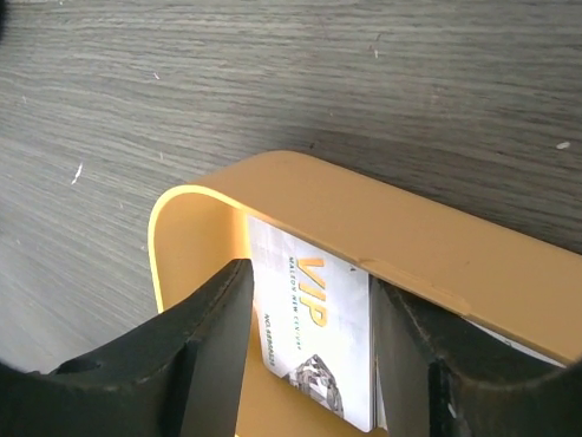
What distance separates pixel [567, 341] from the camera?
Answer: Around 94 millimeters.
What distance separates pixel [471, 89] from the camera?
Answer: Around 121 millimeters.
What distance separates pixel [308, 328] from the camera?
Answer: Around 176 millimeters.
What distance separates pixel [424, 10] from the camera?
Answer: Around 121 millimeters.
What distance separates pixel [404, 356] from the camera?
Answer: Around 91 millimeters.
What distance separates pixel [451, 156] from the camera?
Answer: Around 132 millimeters.
